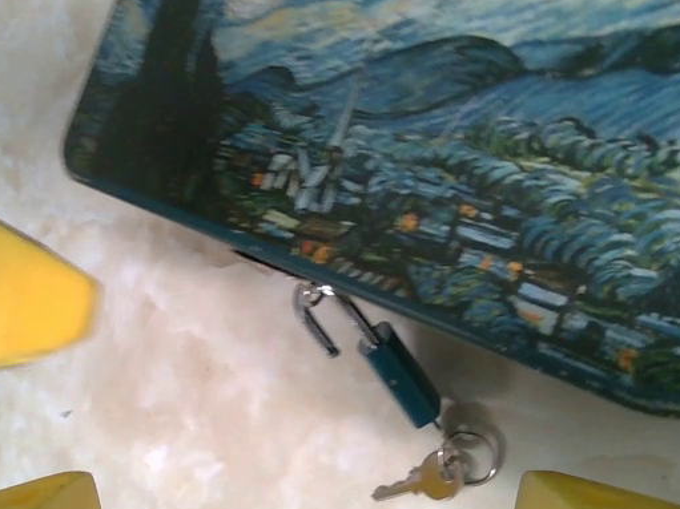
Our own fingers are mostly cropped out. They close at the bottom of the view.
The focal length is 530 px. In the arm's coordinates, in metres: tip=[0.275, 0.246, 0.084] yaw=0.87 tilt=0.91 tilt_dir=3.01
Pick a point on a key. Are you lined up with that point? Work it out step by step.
Key: at (439, 477)
Where the gripper would land if lowered straight down: (445, 478)
Error right in the picture ≈ -0.001 m
Error up in the picture ≈ 0.000 m
Picture right, in the arm's axes = (cos(yaw), sin(yaw)) = (cos(0.87), sin(0.87)) = (0.645, 0.764)
Picture up, in the arm's axes = (-sin(yaw), cos(yaw)) = (-0.764, 0.645)
Move = error right × picture right + error up × picture up = -0.001 × (0.645, 0.764) + 0.000 × (-0.764, 0.645) = (-0.001, -0.001) m
Target = tip + move = (0.275, 0.246) + (-0.001, -0.001) = (0.274, 0.245) m
Distance to move = √((-0.001)² + (-0.001)²) = 0.001 m
Lined up (within 0.02 m)? 0.001 < 0.02, so yes
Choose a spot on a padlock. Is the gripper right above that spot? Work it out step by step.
Padlock: at (382, 348)
Where the gripper would land if lowered straight down: (445, 478)
Error right in the picture ≈ -0.007 m
Error up in the picture ≈ 0.035 m
Picture right, in the arm's axes = (cos(yaw), sin(yaw)) = (cos(0.87), sin(0.87)) = (0.645, 0.764)
Picture up, in the arm's axes = (-sin(yaw), cos(yaw)) = (-0.764, 0.645)
Move = error right × picture right + error up × picture up = -0.007 × (0.645, 0.764) + 0.035 × (-0.764, 0.645) = (-0.031, 0.017) m
Target = tip + move = (0.275, 0.246) + (-0.031, 0.017) = (0.244, 0.263) m
Distance to move = √((-0.031)² + 0.017²) = 0.035 m
Lined up (within 0.02 m)? 0.035 ≥ 0.02, so no
